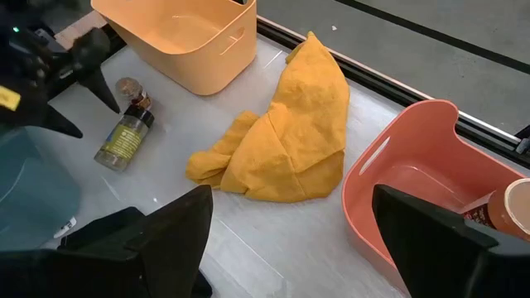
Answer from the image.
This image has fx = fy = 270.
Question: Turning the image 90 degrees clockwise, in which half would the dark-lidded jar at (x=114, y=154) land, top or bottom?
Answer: Top

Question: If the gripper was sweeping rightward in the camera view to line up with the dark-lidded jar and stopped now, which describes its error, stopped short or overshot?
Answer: Overshot

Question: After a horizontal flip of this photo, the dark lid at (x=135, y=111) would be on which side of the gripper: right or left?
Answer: Right

